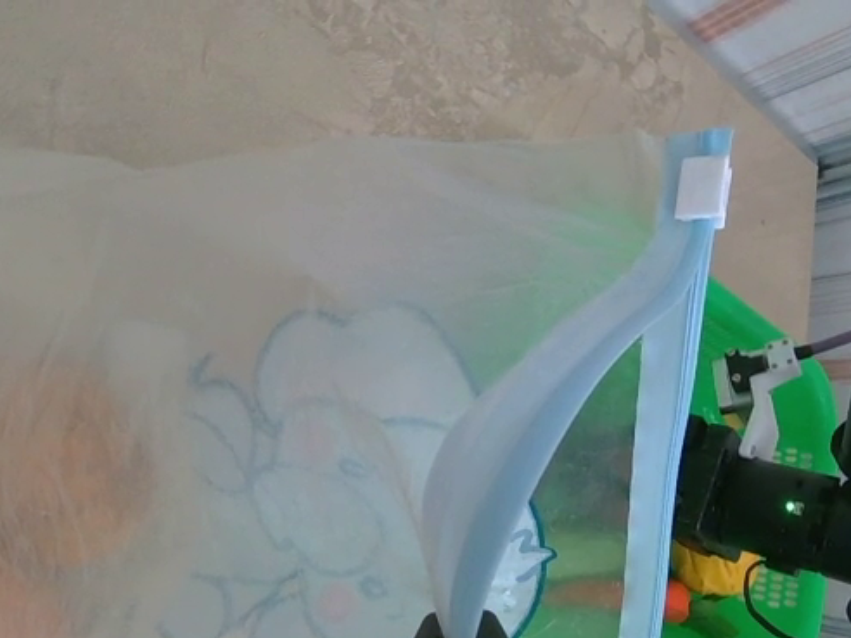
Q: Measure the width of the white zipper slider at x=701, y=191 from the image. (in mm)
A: 11
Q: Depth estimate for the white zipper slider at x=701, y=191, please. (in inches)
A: 5.8
